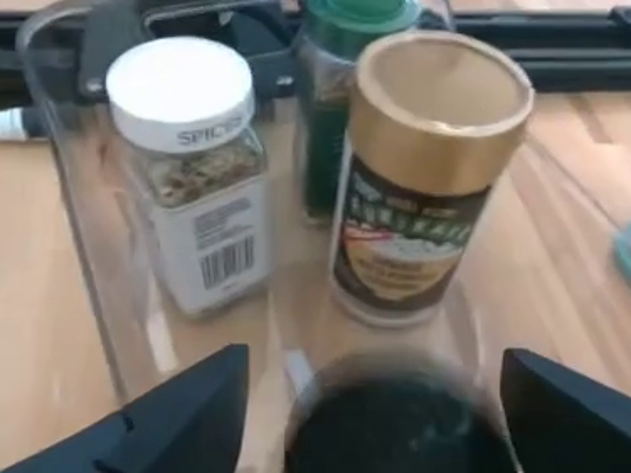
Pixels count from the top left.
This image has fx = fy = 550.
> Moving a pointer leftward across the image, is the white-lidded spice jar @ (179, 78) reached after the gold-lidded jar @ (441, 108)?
Yes
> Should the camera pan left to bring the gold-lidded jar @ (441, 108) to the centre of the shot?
No
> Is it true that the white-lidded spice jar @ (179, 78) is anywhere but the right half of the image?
Yes
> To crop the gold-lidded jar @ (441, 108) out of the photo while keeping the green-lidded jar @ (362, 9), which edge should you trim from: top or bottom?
Bottom
